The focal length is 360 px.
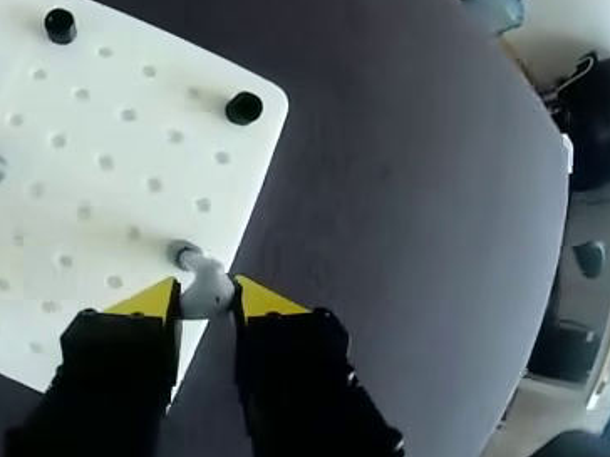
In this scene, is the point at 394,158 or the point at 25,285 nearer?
the point at 25,285

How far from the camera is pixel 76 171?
0.11 m

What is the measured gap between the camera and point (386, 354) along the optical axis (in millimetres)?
196

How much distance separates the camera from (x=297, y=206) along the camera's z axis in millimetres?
159

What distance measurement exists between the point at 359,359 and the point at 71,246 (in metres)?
0.15

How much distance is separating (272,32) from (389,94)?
0.08m

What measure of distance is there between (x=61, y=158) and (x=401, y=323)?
0.628 ft

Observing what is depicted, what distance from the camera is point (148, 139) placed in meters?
0.12

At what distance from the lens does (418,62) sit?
20.0cm

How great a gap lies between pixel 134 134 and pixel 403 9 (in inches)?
7.34

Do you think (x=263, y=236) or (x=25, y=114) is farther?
(x=263, y=236)

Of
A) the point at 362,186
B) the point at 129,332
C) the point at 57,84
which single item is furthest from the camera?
the point at 362,186

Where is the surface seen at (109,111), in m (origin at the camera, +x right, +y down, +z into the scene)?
(-0.072, -0.042, 0.112)

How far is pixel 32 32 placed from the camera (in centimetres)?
9.2

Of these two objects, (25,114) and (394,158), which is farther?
(394,158)

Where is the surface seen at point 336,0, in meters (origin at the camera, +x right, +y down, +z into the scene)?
(0.024, -0.123, 0.168)

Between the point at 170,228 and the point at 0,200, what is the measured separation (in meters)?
0.07

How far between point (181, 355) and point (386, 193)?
127mm

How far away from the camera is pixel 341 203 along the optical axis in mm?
171

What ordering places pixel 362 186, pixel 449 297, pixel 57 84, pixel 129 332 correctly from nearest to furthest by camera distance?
pixel 129 332
pixel 57 84
pixel 362 186
pixel 449 297

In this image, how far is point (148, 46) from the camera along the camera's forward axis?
117mm

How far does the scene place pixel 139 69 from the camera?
11.6 cm

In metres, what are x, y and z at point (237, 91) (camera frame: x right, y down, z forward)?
(-0.027, -0.057, 0.137)
